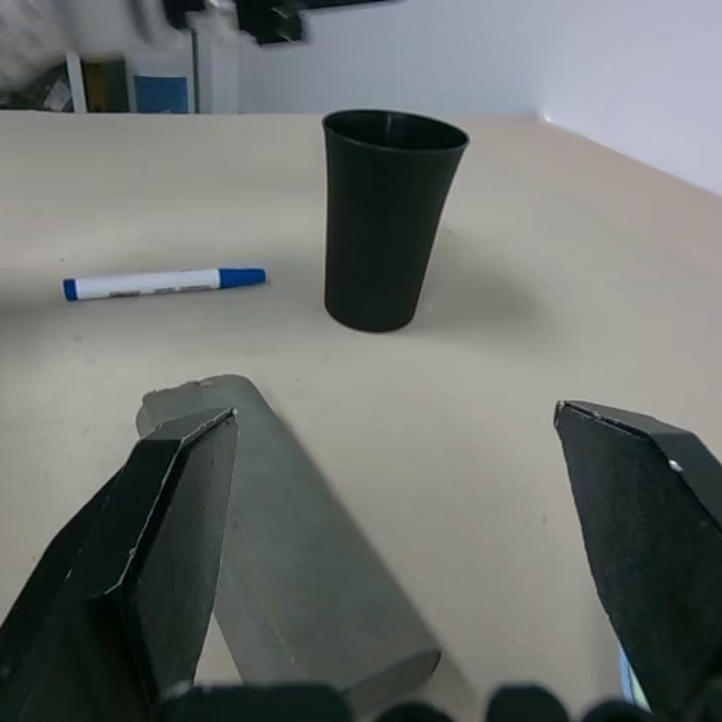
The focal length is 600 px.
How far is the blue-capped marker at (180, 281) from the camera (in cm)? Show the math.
Actual span: about 12.3 cm
Edges: (64, 290), (266, 275)
Apparent span = sqrt((266 - 64)^2 + (290 - 275)^2) = 203 px
Distance from the camera = focal length * actual span / apparent span = 600 * 12.3 / 203 = 36.4 cm
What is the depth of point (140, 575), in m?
0.062
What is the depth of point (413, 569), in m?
0.232
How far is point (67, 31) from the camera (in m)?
0.265
